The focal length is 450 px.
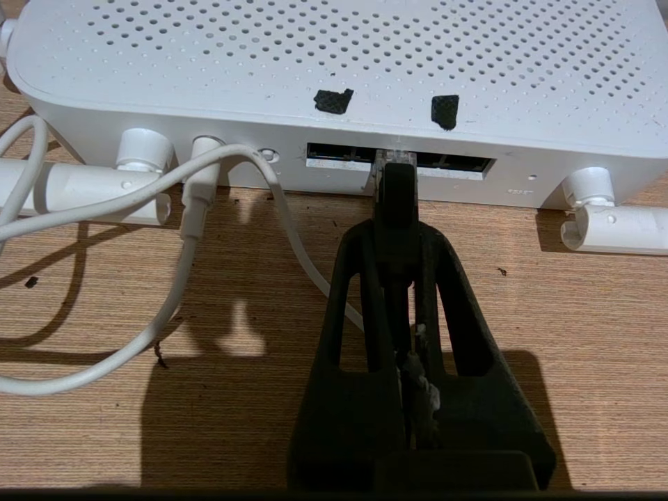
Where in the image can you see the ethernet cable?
(393, 161)

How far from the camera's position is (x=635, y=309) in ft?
0.468

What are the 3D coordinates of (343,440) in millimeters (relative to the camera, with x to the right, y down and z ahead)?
(2, 29, 70)

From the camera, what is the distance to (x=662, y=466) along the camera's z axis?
123 mm

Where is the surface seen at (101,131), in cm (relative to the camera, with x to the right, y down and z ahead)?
(-6.3, -3.2, 12.6)

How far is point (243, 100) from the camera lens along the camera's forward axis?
12.0cm

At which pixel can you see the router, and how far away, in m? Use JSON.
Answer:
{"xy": [354, 62], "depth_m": 0.127}

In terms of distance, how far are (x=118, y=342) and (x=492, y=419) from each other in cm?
10.1

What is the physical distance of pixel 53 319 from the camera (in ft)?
0.419

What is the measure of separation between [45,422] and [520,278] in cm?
14.0

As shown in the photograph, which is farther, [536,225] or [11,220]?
[536,225]

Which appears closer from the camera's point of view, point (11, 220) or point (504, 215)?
point (11, 220)

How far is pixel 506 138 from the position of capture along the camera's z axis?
122 millimetres

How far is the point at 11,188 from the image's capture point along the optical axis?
4.52 inches

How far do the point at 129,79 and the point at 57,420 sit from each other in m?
0.089

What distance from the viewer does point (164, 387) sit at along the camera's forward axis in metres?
0.122

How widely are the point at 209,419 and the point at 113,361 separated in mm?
28

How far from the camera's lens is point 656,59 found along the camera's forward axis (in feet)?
0.460
